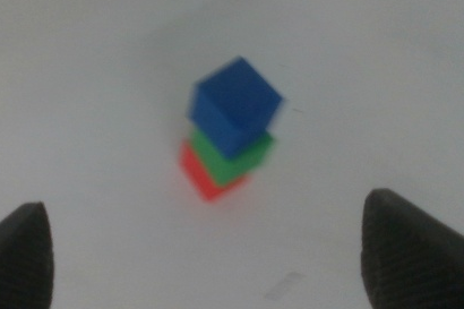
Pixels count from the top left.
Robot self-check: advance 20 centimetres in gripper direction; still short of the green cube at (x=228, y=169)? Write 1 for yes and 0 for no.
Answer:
1
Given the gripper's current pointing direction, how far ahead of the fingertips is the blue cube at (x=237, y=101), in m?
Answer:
It's 0.259 metres.
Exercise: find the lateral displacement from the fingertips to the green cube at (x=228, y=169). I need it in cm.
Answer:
Best guess: 2.5 centimetres to the right.
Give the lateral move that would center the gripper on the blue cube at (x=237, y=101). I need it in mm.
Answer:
It comes to 29 millimetres to the right.
